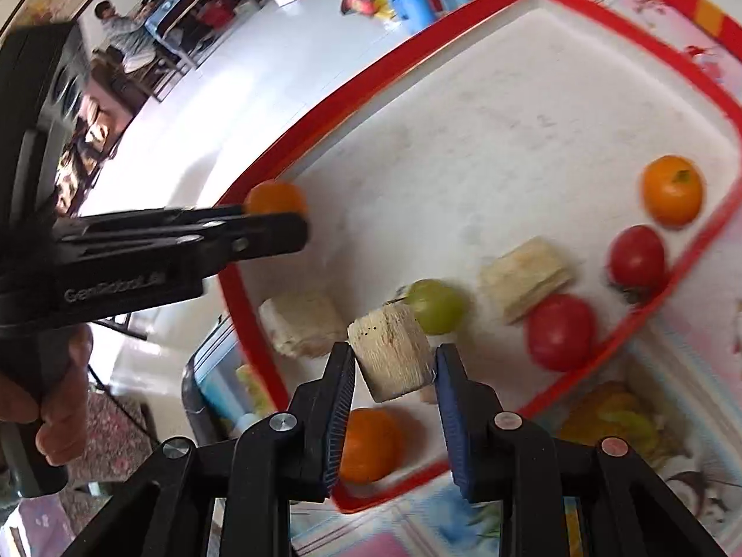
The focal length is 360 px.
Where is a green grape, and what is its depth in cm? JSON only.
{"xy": [435, 306], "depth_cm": 15.3}
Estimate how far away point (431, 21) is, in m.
1.38
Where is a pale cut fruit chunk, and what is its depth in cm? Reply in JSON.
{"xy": [391, 351], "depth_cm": 10.8}
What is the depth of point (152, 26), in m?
2.07
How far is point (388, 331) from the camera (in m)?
0.11
